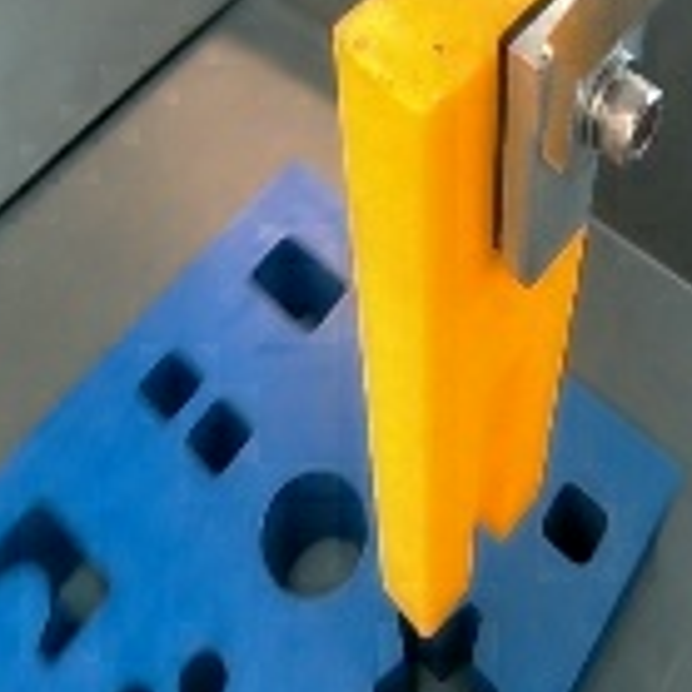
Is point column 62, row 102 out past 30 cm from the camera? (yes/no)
yes

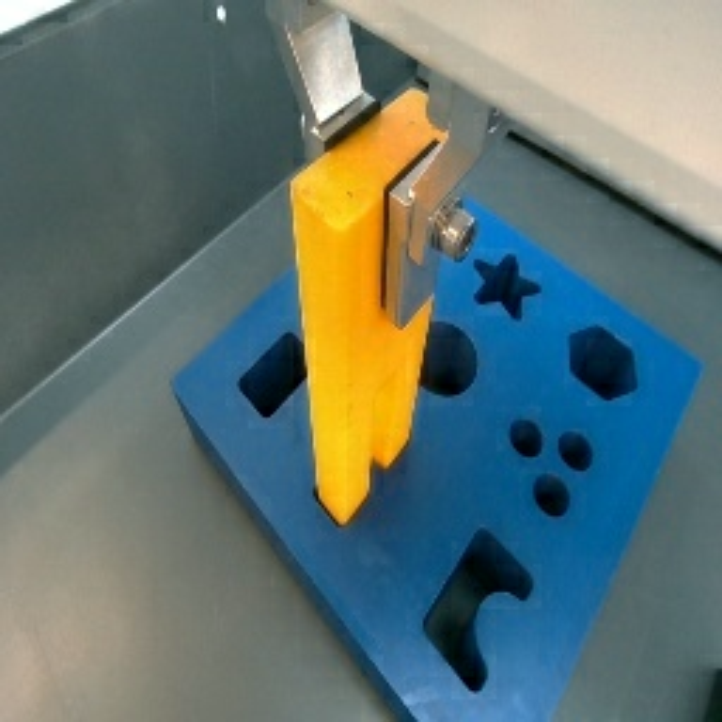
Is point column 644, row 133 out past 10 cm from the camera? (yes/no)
no

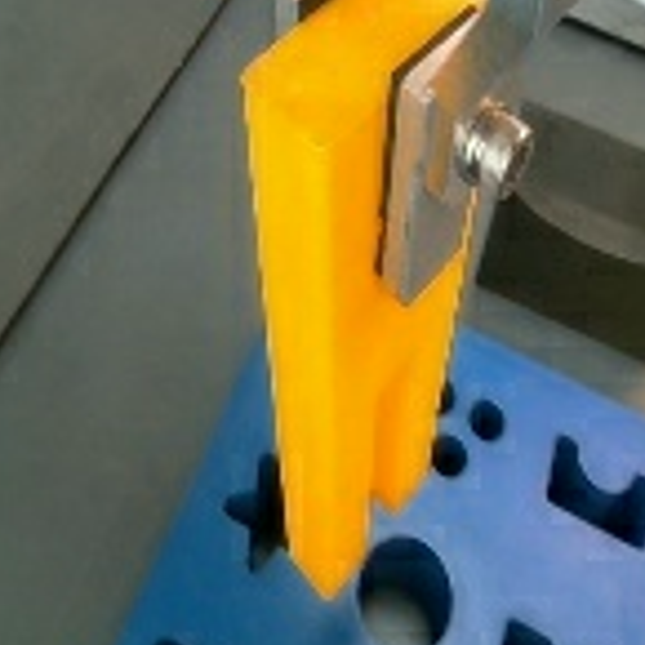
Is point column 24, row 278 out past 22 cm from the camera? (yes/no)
yes

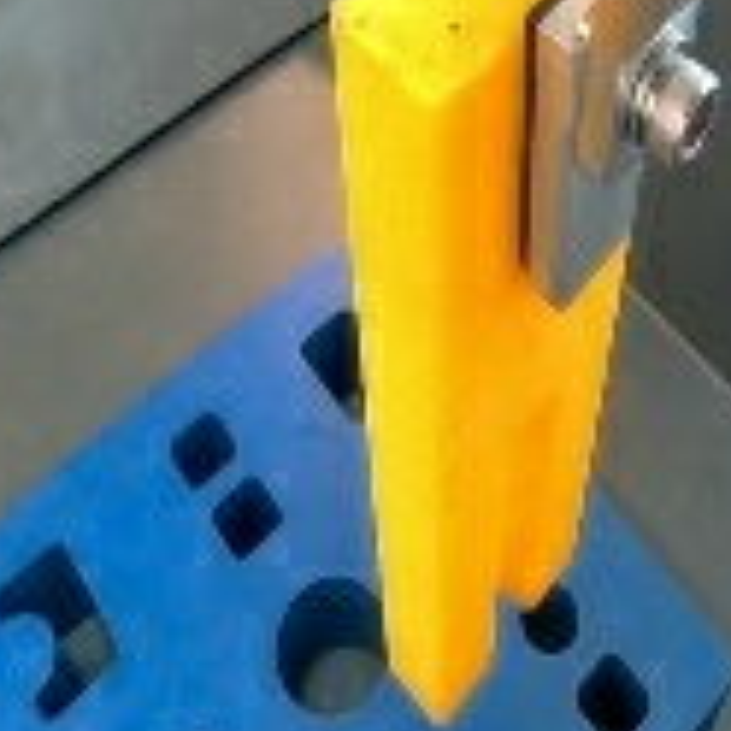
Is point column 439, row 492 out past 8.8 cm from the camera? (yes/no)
yes

